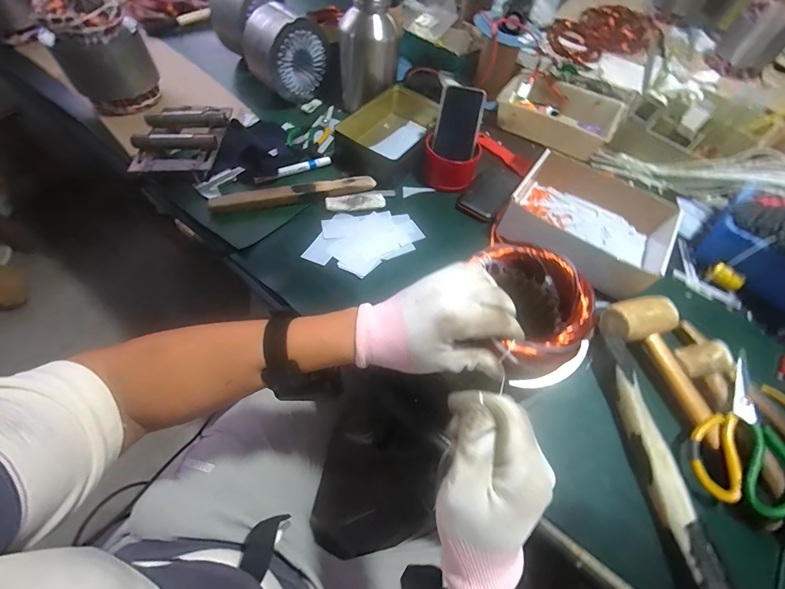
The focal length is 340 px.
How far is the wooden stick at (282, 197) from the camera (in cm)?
58.3
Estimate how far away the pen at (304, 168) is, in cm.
63.1
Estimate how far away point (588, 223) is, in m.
0.542
